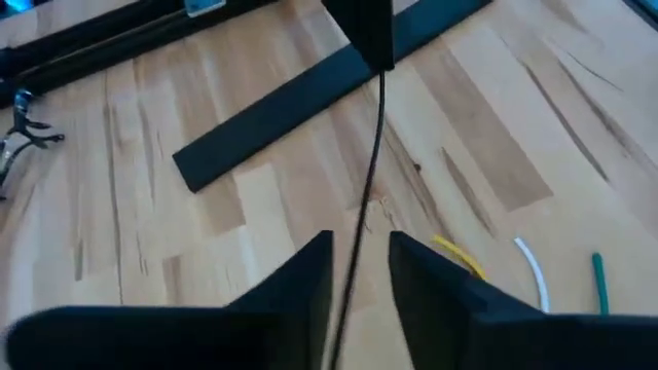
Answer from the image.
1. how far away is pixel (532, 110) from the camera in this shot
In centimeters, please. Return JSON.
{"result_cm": 32.1}
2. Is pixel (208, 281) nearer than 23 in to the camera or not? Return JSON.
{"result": true}
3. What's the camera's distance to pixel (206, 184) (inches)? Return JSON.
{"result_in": 13.3}
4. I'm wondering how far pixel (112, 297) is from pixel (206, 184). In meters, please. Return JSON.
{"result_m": 0.135}
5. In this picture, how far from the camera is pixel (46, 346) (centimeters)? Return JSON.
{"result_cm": 3.5}
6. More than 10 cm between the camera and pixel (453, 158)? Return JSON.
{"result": true}
